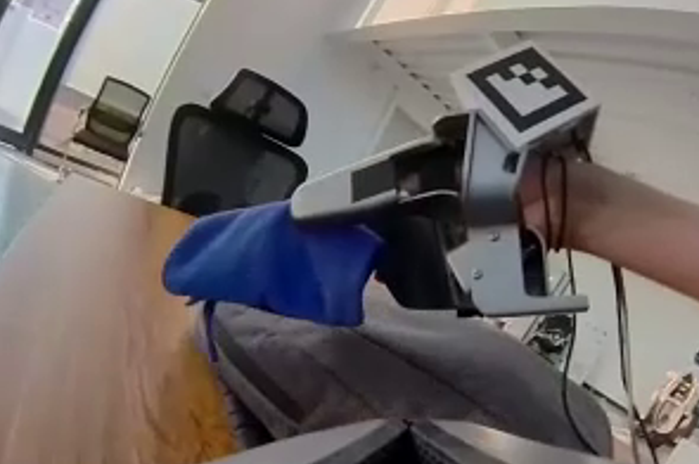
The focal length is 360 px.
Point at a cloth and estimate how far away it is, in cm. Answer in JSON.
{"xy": [252, 259], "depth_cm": 22.0}
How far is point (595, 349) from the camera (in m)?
4.56
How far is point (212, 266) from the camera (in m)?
0.22
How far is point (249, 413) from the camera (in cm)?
26.4
